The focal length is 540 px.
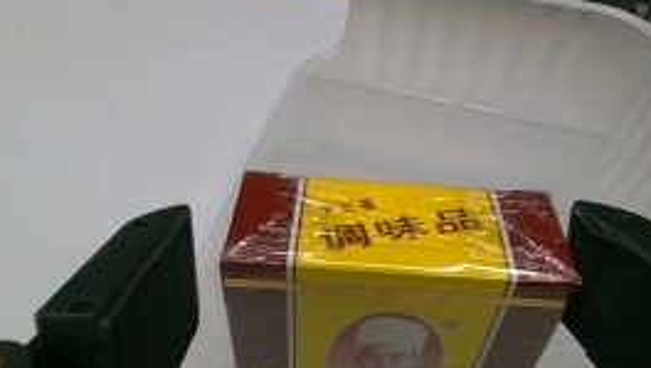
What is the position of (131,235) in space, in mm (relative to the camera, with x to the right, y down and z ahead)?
(-30, 8, 83)

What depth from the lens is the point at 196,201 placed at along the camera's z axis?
0.864ft

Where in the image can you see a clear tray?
[553,60]

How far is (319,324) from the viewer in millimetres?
88

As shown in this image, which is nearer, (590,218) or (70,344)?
(70,344)

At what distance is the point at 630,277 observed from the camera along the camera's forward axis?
0.07 meters

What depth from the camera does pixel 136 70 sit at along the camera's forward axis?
327 millimetres

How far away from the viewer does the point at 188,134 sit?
0.29 metres

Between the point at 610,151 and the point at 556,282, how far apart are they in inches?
6.17

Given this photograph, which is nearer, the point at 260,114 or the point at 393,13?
the point at 393,13

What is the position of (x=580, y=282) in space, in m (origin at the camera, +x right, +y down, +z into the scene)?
(0.040, 0.016, 0.083)

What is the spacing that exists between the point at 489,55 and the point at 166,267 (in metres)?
0.20

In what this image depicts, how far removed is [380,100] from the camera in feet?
0.73

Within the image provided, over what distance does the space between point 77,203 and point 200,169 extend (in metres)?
0.06

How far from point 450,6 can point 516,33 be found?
0.03 meters

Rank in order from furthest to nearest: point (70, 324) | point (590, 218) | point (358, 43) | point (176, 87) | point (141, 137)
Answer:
point (176, 87) > point (141, 137) > point (358, 43) > point (590, 218) > point (70, 324)

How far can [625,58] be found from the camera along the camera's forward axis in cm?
22.0

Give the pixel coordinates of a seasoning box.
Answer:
[393, 309]

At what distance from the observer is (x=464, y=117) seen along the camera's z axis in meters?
0.22
